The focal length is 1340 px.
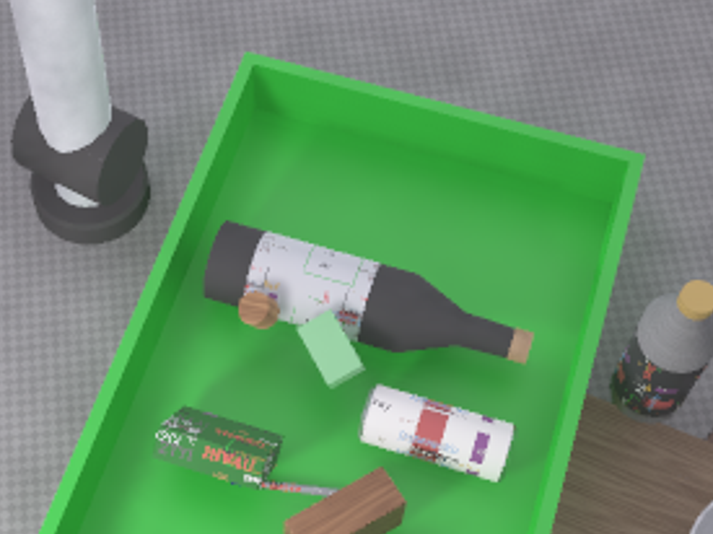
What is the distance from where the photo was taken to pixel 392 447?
1.186 meters

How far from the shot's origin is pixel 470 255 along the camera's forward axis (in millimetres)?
1322

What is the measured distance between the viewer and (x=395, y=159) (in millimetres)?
1375

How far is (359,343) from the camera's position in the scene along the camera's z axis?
126.8 centimetres

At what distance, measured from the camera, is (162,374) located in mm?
1242

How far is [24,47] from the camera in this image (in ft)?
3.653

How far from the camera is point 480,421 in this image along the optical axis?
1.180 metres

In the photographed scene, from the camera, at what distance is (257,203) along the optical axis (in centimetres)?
134.1
